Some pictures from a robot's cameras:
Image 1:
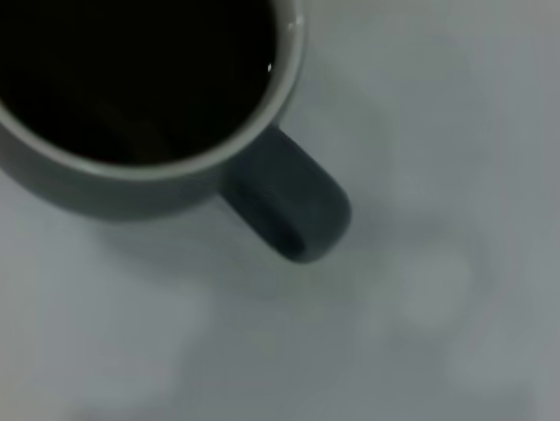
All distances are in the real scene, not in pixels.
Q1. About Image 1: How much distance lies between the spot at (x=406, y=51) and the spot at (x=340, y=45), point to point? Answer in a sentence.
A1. The segment joining the spot at (x=406, y=51) and the spot at (x=340, y=45) has a length of 2.1 cm.

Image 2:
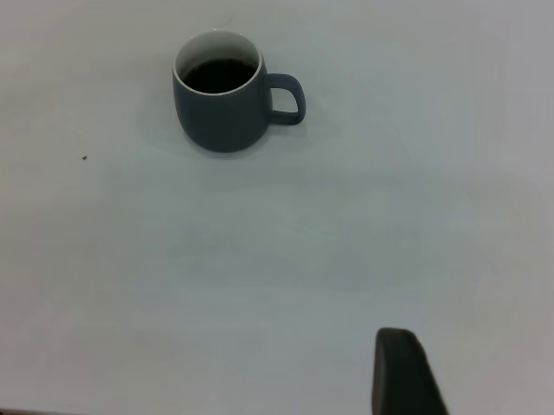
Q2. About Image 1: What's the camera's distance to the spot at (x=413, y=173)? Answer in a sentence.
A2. The distance from the camera to the spot at (x=413, y=173) is 27.2 cm.

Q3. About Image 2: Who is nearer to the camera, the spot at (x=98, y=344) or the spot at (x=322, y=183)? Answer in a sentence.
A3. Depth-wise, of the spot at (x=98, y=344) and the spot at (x=322, y=183), the nearer is the spot at (x=98, y=344).

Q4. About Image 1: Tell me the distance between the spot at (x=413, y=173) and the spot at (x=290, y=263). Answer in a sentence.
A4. The 3D distance between the spot at (x=413, y=173) and the spot at (x=290, y=263) comes to 4.6 cm.

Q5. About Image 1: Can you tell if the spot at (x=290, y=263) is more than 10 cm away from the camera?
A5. yes

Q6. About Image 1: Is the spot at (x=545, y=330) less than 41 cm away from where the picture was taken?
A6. yes

